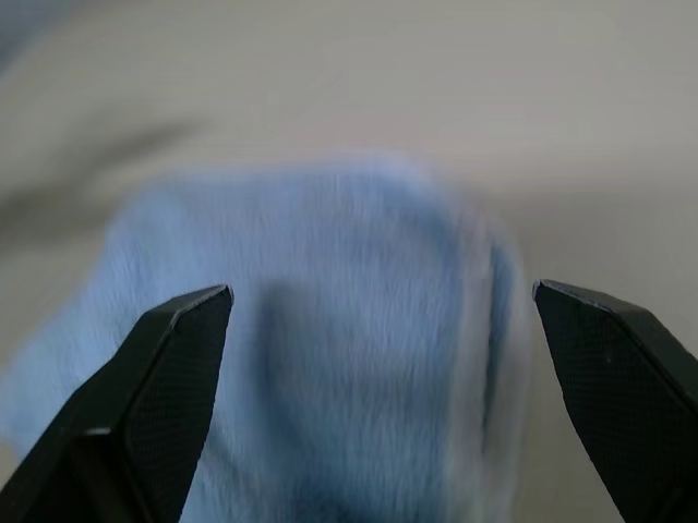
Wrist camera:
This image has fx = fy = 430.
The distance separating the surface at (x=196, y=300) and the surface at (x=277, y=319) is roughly 5 cm.
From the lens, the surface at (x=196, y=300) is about 8 cm away.
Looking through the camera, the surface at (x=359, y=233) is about 14 cm away.
